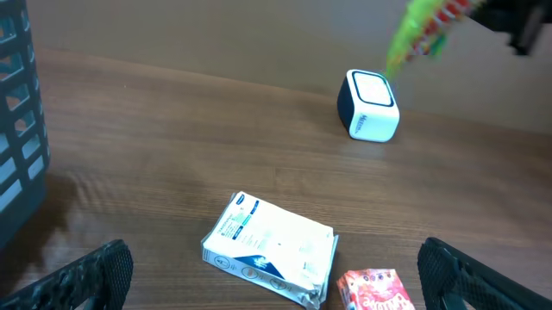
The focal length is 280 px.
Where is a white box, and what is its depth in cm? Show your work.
Position in the image: (271, 246)
Edge pixels: (217, 221), (328, 272)
Apparent size = sqrt((328 - 217)^2 + (272 - 221)^2) = 122 px
True size ≈ 11.2 cm
Depth = focal length * true size / apparent size = 280 * 11.2 / 122 = 25.7 cm
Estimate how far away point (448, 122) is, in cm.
67.0
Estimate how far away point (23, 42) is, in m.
0.209
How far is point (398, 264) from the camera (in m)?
0.305
